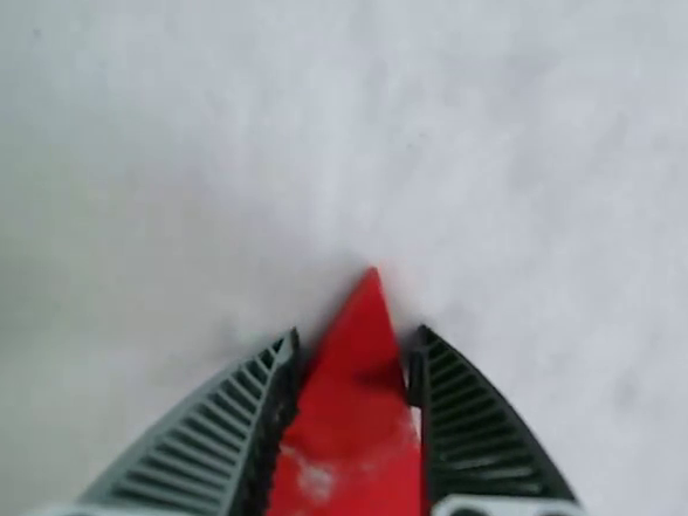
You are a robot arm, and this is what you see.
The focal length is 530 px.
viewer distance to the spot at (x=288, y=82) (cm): 10.8
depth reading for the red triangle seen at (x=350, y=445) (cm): 13.2
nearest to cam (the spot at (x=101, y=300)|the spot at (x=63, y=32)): spot at (x=63, y=32)
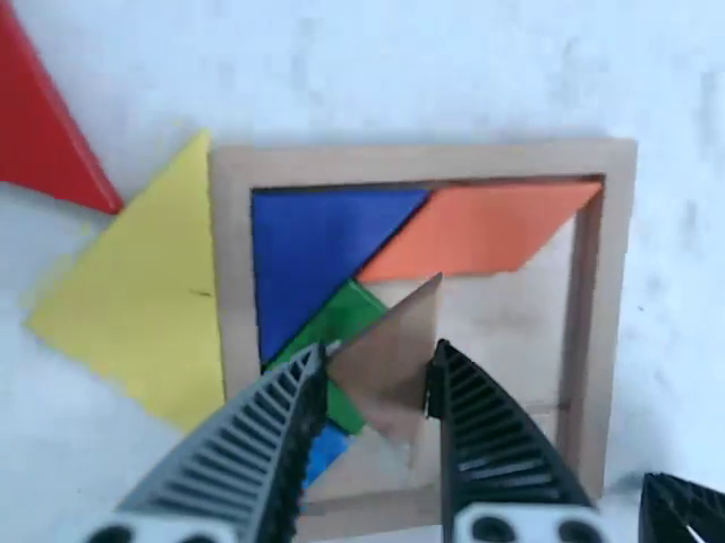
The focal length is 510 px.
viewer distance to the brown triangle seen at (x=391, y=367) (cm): 12.0
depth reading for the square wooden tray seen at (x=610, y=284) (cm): 16.0
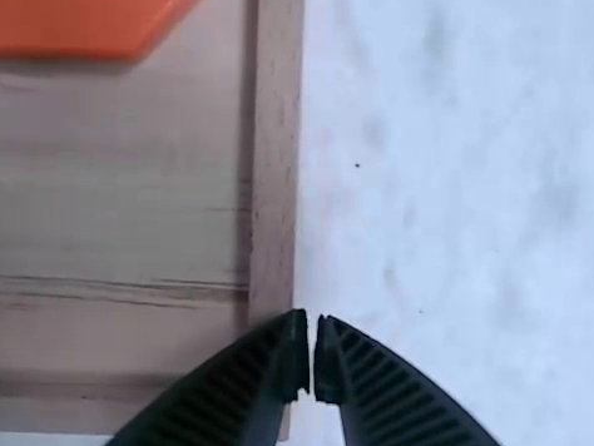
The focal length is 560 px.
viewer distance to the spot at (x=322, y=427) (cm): 13.8
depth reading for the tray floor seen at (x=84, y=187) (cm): 13.4
